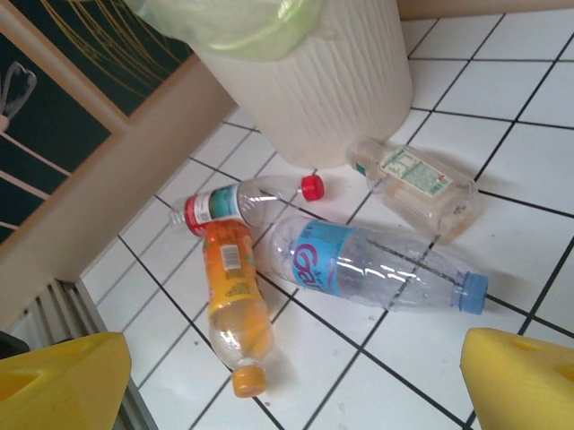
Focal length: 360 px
Is it untrue that the orange bottle at (x=235, y=309) is not right of the blue-label bottle at (x=368, y=264)?
no
Going sideways from the left border of the picture to the red-cap bottle at (x=242, y=202), would the path cross the blue-label bottle at (x=368, y=264)'s horizontal position?
no
As seen from the camera, a string stretched from the orange bottle at (x=235, y=309) to the gripper would run in which direction, left or right?
right
